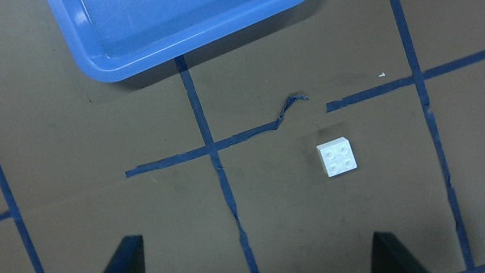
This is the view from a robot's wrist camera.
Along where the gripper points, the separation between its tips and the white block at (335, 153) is 0.245 m.
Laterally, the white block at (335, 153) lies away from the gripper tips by 0.103 m right.
